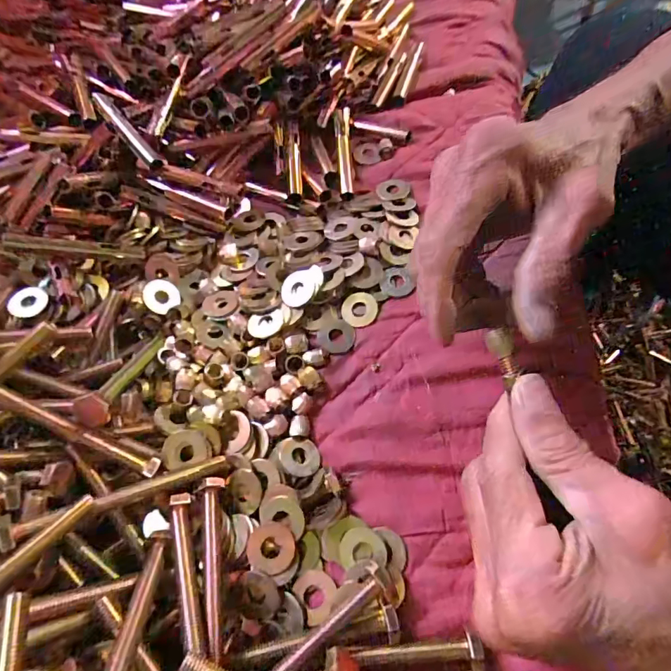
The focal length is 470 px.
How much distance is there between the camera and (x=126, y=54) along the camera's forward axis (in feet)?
1.247

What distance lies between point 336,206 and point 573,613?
0.293m

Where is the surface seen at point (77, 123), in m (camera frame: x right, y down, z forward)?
(-0.196, -0.161, 0.353)

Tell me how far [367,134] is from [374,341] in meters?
0.191

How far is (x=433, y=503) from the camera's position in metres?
0.248

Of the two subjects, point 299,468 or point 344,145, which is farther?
point 344,145

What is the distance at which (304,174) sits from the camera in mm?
374

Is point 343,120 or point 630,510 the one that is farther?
point 343,120

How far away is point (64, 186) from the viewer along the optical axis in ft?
1.030

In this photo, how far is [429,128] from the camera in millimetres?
376

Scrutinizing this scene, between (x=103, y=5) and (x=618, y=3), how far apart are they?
4.095 ft

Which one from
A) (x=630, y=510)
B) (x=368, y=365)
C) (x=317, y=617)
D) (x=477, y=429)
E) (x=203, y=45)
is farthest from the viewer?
(x=203, y=45)

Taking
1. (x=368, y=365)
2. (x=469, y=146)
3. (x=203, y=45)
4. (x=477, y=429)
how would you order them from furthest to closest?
(x=203, y=45) > (x=368, y=365) > (x=477, y=429) > (x=469, y=146)

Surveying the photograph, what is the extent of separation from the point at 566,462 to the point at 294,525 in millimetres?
140

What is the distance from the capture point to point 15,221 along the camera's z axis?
333 millimetres

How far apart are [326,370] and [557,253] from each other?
5.99 inches

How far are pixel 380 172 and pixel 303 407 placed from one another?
202 mm

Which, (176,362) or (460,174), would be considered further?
(176,362)

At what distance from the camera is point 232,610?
232 mm

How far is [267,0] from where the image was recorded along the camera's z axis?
0.409 meters

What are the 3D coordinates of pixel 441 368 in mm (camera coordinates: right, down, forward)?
(65, 20, 283)

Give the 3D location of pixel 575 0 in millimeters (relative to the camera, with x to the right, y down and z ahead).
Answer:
(612, -855, 1186)

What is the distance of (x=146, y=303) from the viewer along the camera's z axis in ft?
1.051
